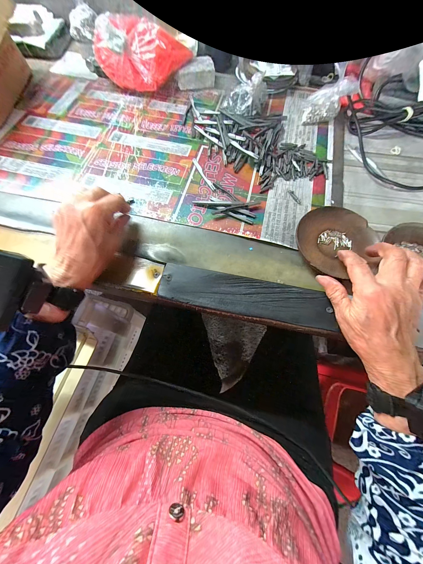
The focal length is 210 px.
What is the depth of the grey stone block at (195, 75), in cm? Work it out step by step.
Endpoints: (176, 74), (215, 74)
Physical span ≈ 8.4 cm
Span in the image = 215 - 176 = 39 px
Distance = focal length * physical span / span in the image = 210 * 8.4 / 39 = 45.2 cm
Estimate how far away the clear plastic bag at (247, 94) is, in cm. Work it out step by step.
Endpoints: (225, 98), (267, 97)
Physical span ≈ 7.8 cm
Span in the image = sqrt((267 - 225)^2 + (98 - 97)^2) = 42 px
Distance = focal length * physical span / span in the image = 210 * 7.8 / 42 = 39.0 cm
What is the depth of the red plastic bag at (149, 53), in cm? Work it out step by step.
Endpoints: (93, 52), (192, 52)
Physical span ≈ 20.1 cm
Span in the image = 192 - 93 = 99 px
Distance = focal length * physical span / span in the image = 210 * 20.1 / 99 = 42.6 cm
